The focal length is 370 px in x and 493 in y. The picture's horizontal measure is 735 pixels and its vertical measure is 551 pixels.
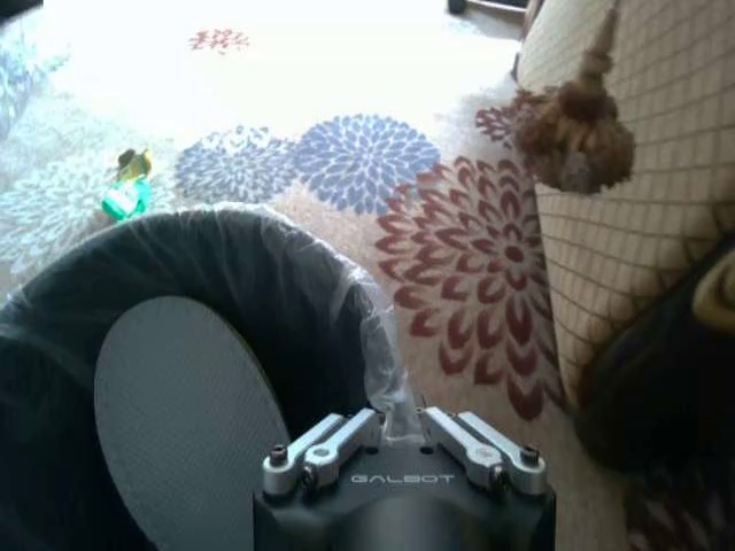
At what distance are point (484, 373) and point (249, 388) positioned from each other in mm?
434

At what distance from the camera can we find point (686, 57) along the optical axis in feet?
1.29

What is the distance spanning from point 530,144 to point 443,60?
1164 millimetres

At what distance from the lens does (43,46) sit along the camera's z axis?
1.20m

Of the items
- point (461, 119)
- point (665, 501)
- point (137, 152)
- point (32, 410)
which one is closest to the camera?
point (32, 410)

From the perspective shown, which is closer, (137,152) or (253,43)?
(137,152)

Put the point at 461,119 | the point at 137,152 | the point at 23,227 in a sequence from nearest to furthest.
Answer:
the point at 23,227 < the point at 137,152 < the point at 461,119

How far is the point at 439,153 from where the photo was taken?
3.126 feet

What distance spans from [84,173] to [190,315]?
2.651ft

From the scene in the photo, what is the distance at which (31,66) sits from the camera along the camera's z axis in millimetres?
1106

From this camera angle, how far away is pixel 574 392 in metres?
0.48

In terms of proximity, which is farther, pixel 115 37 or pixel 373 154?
pixel 115 37

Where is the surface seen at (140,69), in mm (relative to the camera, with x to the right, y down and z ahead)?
(-707, -493, 1140)

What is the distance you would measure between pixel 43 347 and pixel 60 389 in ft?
0.07

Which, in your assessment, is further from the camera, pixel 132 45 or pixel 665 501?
pixel 132 45

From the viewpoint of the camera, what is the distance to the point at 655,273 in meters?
0.37

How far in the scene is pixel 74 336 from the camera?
0.704 ft

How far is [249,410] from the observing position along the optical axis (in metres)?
0.23

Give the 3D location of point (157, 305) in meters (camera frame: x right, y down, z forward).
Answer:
(-0.132, 0.010, 0.231)

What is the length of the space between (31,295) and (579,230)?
56.8cm

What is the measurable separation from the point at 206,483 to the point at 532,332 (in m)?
0.55

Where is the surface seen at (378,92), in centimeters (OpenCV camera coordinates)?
(2.3, -43.6, 113.6)

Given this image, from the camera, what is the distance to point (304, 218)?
77.4 centimetres
